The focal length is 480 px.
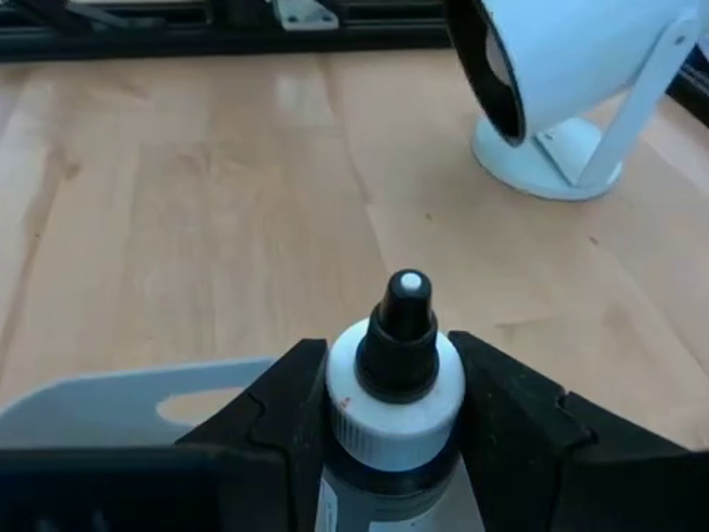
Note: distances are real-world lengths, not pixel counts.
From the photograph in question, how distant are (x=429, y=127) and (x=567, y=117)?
11.4 centimetres

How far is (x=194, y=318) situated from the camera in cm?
23.5

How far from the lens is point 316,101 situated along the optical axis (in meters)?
0.376

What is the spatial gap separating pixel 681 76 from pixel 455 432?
0.456m

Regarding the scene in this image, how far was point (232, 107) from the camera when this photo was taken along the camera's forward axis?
362 millimetres

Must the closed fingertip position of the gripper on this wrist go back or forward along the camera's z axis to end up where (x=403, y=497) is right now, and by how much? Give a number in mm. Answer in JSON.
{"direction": "back", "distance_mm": 18}

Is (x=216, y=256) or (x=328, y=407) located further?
(x=216, y=256)

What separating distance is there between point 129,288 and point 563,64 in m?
0.247

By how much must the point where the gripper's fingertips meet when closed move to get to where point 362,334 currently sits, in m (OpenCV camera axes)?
(-0.006, -0.006, -0.015)

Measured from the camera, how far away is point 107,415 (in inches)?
5.04

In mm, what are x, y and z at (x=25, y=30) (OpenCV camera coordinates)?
(-268, -192, 379)

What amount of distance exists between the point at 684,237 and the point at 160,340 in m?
0.315

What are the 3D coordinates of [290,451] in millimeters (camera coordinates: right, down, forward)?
(-8, 24, 62)

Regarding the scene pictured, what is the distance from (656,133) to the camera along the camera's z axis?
0.382m

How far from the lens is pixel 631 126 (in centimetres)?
27.2

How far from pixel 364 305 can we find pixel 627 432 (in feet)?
0.618

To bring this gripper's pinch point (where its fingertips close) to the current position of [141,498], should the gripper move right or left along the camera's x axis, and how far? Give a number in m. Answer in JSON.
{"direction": "left", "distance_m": 0.024}

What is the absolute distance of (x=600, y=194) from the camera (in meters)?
0.321

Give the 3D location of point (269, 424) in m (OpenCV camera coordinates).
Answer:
(-0.012, 0.021, 0.064)

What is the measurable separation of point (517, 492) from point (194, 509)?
0.054m

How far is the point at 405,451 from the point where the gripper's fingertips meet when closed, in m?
0.028

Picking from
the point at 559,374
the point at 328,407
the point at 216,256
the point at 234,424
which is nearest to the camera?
the point at 234,424

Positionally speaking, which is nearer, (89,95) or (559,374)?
(559,374)

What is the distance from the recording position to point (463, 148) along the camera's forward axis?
349mm

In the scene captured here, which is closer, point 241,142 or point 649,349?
point 649,349

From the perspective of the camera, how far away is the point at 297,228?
282mm

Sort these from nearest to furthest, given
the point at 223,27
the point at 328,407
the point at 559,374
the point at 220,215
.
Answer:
the point at 328,407, the point at 559,374, the point at 220,215, the point at 223,27
